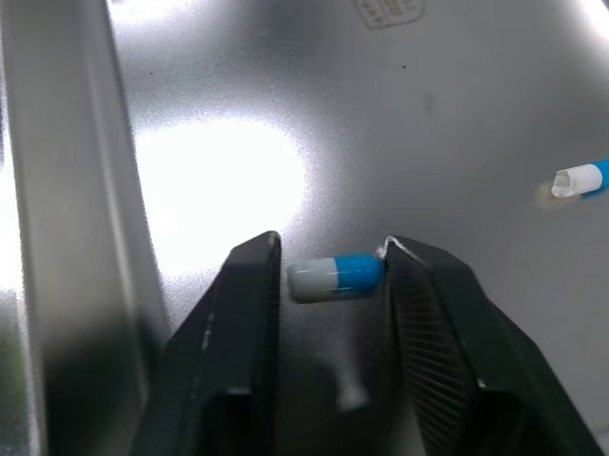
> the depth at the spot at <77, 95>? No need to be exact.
About 4in
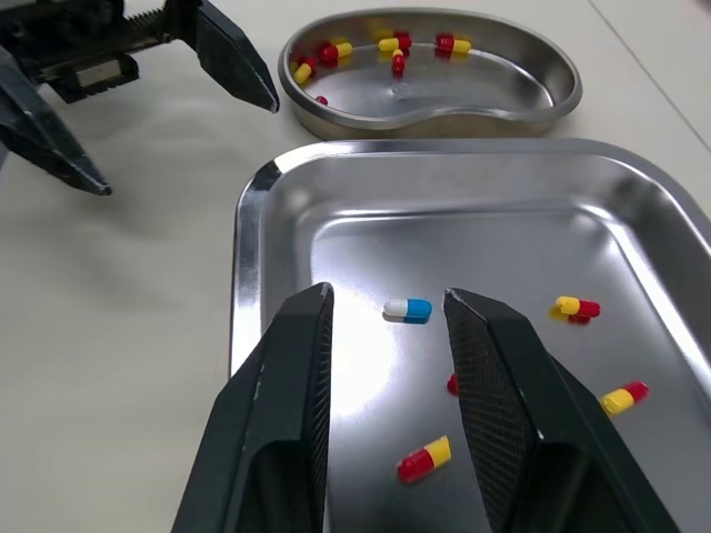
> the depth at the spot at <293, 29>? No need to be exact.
About 12in
